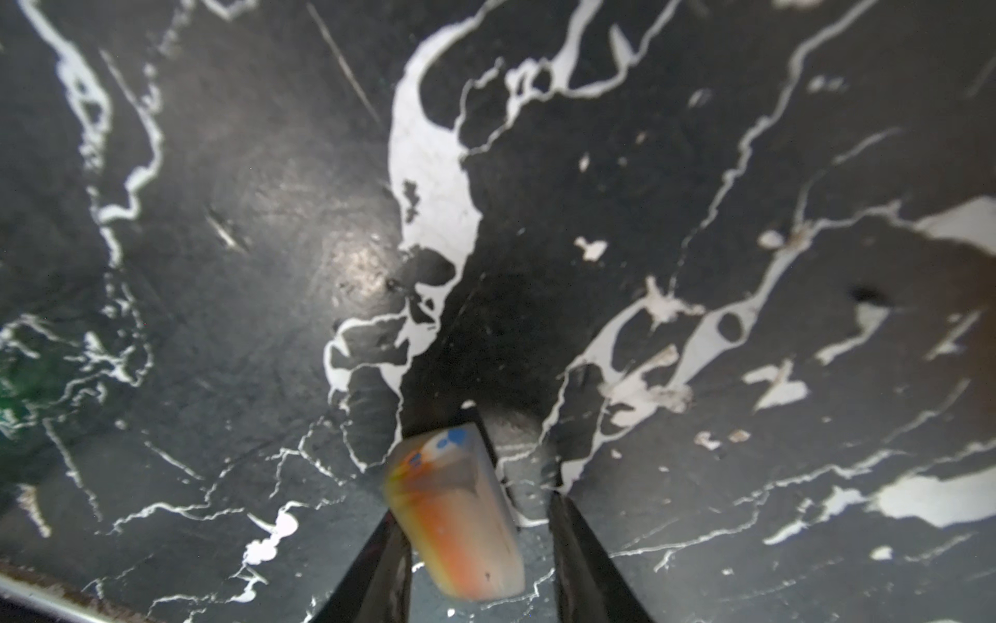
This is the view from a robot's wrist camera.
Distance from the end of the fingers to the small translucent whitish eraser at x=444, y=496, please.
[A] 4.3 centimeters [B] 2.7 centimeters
B

